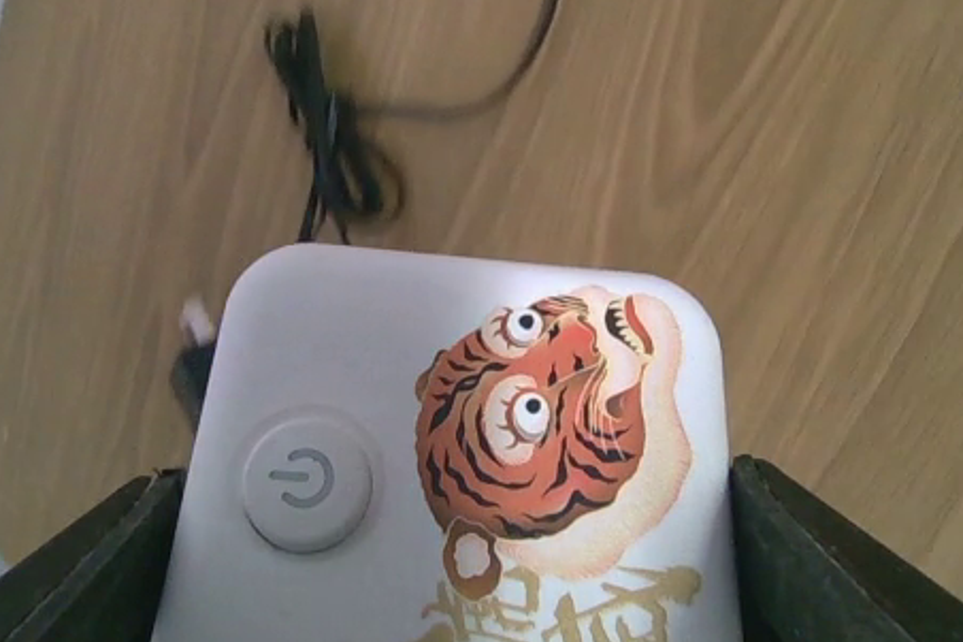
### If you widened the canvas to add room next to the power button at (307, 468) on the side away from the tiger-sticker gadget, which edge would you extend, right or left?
left

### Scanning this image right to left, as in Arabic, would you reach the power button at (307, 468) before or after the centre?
after

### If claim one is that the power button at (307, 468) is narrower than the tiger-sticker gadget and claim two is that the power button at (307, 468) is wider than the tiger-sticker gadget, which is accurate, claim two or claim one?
claim one

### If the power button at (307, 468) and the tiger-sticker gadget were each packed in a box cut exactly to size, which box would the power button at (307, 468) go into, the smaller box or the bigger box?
the smaller box

